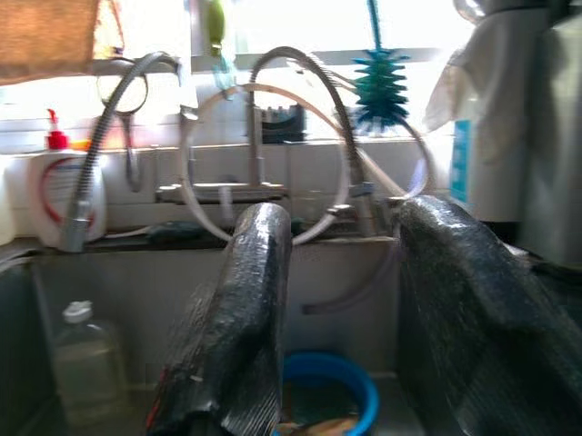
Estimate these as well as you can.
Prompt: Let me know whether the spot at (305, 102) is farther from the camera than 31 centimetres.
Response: Yep

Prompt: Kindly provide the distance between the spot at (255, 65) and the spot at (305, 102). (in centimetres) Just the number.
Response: 7.7

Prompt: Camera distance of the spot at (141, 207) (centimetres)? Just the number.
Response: 54.7

